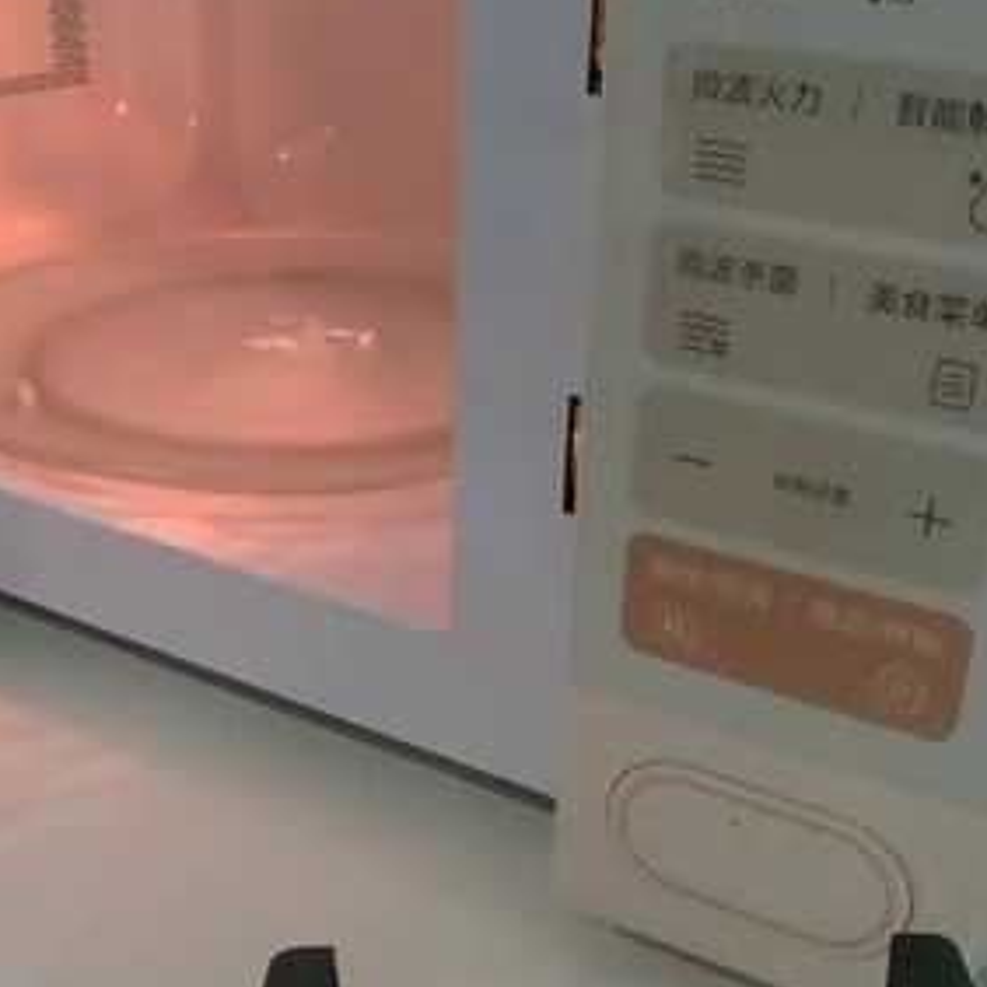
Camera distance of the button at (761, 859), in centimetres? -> 24.8
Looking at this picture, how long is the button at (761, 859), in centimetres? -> 5.6
